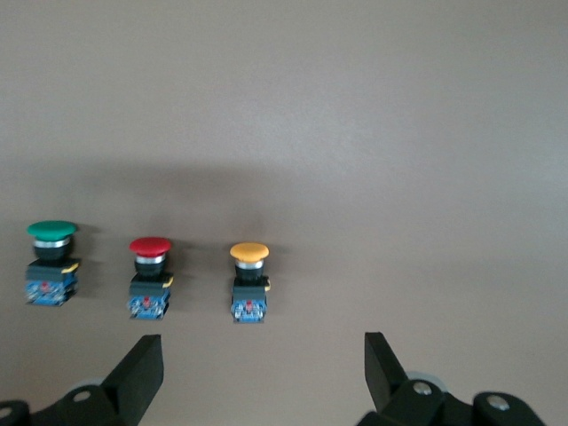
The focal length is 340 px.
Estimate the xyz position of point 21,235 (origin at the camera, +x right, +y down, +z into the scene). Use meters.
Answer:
(-0.271, 0.022, 0.348)

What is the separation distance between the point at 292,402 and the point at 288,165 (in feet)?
0.924

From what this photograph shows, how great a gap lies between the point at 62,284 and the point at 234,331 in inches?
7.16

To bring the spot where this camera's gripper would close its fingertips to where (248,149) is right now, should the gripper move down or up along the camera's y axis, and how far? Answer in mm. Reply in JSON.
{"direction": "up", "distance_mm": 126}

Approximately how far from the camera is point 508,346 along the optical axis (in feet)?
1.390

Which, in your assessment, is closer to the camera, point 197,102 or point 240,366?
point 197,102

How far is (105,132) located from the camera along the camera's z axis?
0.338 m

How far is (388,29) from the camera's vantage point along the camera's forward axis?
34.4 cm

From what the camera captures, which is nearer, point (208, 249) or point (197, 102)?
point (197, 102)

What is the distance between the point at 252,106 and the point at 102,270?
0.764 feet

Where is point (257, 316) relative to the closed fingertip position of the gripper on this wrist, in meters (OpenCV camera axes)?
(-0.019, 0.047, 0.195)

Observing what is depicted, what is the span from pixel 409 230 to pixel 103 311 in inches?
13.70

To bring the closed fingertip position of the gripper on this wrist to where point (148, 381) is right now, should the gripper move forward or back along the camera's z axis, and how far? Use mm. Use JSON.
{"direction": "back", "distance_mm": 30}

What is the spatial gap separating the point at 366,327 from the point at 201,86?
320mm

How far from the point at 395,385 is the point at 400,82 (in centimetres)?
32.1

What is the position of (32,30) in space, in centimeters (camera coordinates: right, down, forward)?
(-23.5, -17.1, 31.6)

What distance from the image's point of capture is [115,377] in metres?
0.115

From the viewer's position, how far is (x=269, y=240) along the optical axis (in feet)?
1.223

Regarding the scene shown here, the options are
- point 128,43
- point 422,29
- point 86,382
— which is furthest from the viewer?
point 86,382

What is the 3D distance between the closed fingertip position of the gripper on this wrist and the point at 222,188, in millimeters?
220

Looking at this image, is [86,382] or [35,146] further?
[86,382]

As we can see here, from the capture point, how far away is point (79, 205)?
1.142 feet

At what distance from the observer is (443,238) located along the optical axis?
390 millimetres

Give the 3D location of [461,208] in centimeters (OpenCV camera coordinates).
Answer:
(19.9, -0.7, 38.6)

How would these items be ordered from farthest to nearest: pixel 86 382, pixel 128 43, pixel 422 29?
pixel 86 382 > pixel 422 29 > pixel 128 43

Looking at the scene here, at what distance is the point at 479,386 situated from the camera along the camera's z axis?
430 millimetres

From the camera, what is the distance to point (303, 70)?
344 millimetres
